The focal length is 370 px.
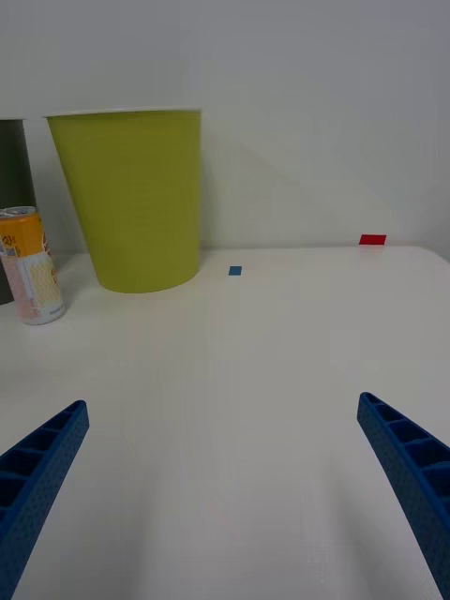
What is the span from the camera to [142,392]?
0.327 m

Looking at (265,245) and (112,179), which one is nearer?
(112,179)

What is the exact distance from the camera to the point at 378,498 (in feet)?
0.754

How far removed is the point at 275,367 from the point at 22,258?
11.73 inches

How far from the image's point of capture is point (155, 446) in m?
0.272

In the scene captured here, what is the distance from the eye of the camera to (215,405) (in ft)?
1.014

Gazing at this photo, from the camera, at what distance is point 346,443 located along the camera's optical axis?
0.268m

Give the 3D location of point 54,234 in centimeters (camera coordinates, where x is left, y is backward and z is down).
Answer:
(30.8, -66.8, -12.1)

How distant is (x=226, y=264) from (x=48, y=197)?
1.095 ft

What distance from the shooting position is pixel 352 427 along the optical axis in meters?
0.283

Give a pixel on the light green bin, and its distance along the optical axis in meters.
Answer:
[130,196], 0.443 meters

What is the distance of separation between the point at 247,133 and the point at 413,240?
342mm

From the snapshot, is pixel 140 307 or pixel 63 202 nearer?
pixel 140 307

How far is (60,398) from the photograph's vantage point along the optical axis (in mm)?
324

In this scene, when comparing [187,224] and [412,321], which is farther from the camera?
[187,224]

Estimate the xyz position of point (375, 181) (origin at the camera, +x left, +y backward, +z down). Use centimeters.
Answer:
(-24.9, -59.9, -19.6)

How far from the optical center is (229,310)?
0.455m

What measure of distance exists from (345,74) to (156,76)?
27.7 cm
